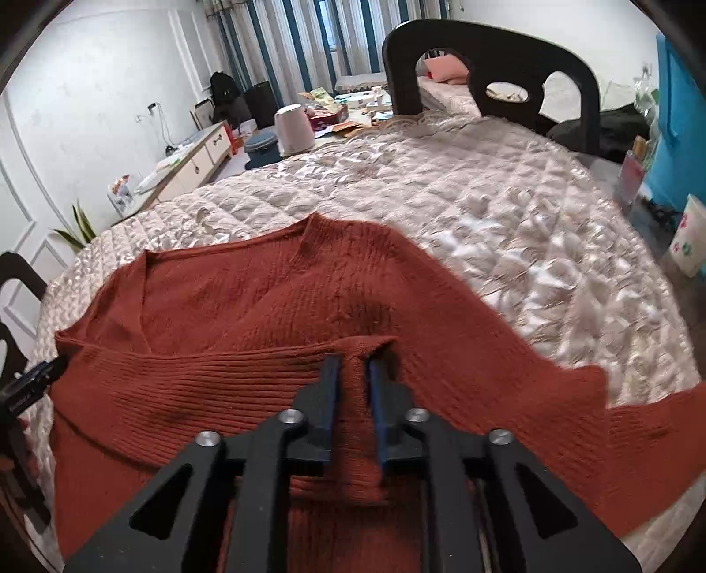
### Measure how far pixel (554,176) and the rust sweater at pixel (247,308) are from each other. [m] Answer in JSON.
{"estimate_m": 0.311}

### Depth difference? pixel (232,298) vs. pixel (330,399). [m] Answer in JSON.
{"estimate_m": 0.083}

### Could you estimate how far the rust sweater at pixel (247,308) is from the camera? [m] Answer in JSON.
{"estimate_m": 0.162}

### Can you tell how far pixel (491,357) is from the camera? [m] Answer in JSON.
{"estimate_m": 0.115}

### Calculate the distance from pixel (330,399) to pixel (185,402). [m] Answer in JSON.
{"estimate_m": 0.091}

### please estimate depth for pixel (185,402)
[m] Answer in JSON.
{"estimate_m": 0.119}

